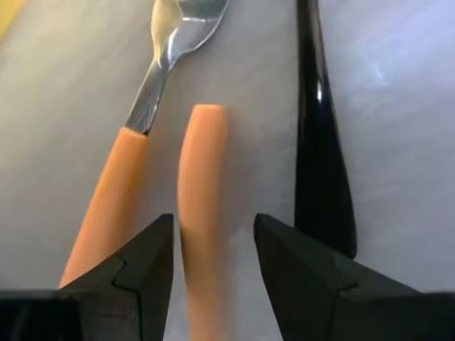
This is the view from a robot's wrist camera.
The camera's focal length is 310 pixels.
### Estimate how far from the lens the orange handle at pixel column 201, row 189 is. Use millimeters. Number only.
102

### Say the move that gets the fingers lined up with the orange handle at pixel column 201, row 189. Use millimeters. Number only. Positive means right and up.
[-6, 15]

